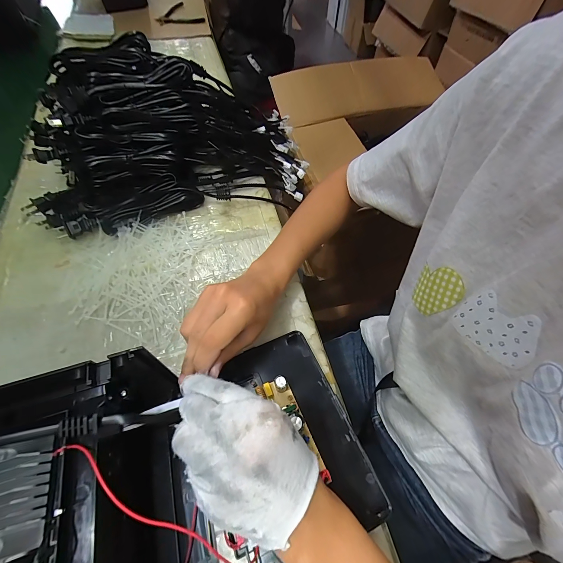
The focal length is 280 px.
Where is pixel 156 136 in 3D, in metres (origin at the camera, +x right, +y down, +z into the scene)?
(-0.192, -0.223, 0.428)

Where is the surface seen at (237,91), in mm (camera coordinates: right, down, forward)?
(-172, -737, 1077)

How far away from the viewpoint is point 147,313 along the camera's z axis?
13.81 inches

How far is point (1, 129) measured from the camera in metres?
1.08

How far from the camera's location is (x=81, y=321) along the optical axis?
34.3 cm

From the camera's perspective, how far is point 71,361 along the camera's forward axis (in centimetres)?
32.2

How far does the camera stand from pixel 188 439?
0.18 meters

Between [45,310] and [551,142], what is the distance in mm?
522

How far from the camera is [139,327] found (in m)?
0.34

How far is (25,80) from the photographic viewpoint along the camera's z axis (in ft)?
2.98

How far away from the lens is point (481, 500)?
0.33 meters

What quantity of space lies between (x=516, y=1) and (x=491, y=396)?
182.3 cm

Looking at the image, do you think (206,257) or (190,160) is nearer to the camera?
(206,257)

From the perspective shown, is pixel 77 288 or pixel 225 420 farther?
pixel 77 288

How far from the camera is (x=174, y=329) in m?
0.34

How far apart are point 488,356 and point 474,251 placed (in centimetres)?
9.0

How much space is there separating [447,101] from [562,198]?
146mm

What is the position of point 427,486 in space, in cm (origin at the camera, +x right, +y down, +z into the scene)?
(20.1, 28.3, 38.3)

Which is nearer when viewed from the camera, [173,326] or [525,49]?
[525,49]

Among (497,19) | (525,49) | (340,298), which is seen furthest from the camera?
(497,19)

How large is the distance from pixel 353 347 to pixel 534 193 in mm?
373

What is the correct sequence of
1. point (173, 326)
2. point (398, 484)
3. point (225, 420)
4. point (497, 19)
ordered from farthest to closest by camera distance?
point (497, 19) > point (398, 484) > point (173, 326) > point (225, 420)

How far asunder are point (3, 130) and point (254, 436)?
1.56 metres
